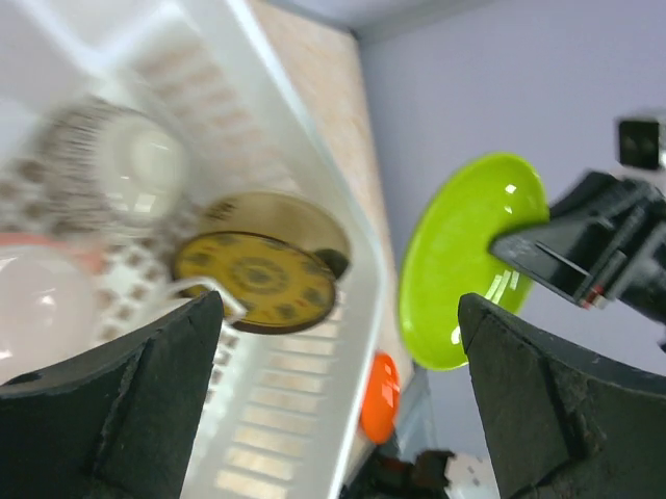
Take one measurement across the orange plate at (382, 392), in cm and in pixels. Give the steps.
True span ≈ 14.6 cm
Opposite edges: (372, 440), (392, 359)
Apparent span = sqrt((392 - 372)^2 + (440 - 359)^2) = 83 px
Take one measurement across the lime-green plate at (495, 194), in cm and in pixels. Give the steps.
True span ≈ 14.4 cm
Opposite edges: (438, 369), (504, 153)
Apparent span = sqrt((504 - 438)^2 + (369 - 153)^2) = 226 px
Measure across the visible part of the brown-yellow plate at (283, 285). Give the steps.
True span ≈ 14.3 cm
Opposite edges: (174, 263), (334, 303)
Apparent span = sqrt((334 - 174)^2 + (303 - 263)^2) = 165 px
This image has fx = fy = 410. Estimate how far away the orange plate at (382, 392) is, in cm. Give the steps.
Distance from the camera = focal length * true span / apparent span = 410 * 14.6 / 83 = 72.1 cm
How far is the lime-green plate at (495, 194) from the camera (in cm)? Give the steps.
Distance from the camera = focal length * true span / apparent span = 410 * 14.4 / 226 = 26.1 cm
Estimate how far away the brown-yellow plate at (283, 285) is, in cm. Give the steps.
Distance from the camera = focal length * true span / apparent span = 410 * 14.3 / 165 = 35.5 cm
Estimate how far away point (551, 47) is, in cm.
67.5
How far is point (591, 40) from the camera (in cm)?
64.6
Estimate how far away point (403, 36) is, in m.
0.788
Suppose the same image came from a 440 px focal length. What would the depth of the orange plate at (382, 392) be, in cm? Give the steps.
Distance from the camera = focal length * true span / apparent span = 440 * 14.6 / 83 = 77.4 cm
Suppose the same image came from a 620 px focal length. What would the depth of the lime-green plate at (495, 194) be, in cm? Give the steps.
Distance from the camera = focal length * true span / apparent span = 620 * 14.4 / 226 = 39.5 cm
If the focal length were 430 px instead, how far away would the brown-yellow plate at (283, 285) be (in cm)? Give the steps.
Distance from the camera = focal length * true span / apparent span = 430 * 14.3 / 165 = 37.3 cm
